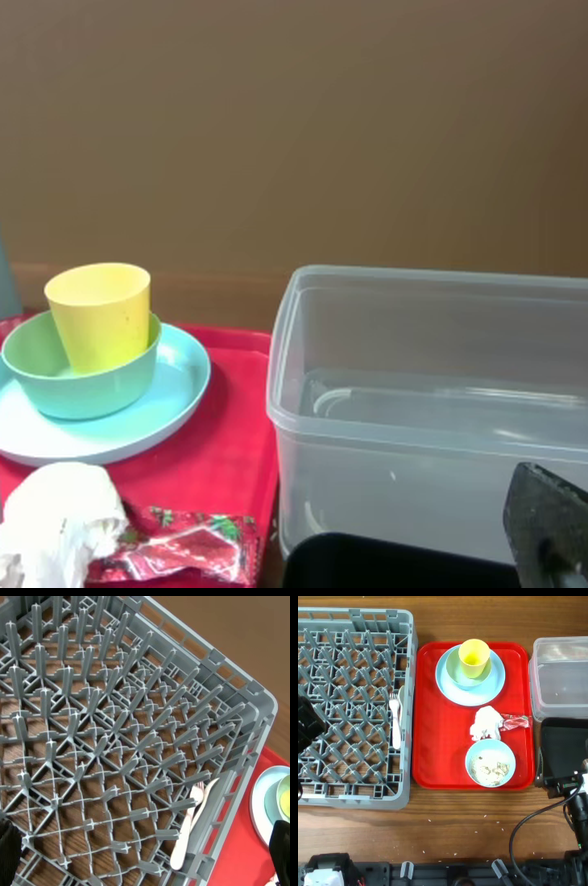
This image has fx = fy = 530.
### Compute the lateral displacement of the pale green bowl at (77, 386) from the center of the fingertips. Answer in centimeters. Round it.
Left by 12 centimetres.

### Is the pale green bowl at (77, 386) beyond where the jaws end up after a 50 centimetres advance along their pointing direction?
No.

